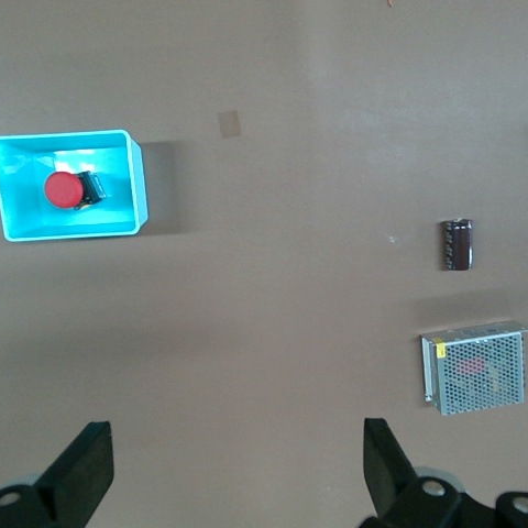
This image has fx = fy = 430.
1. Would the gripper still be short of the red button at 62,186 after advancing 660 millimeters in the direction it points?
No.
2. Should the TCP slide left or right to align with the red button at 62,186?
left
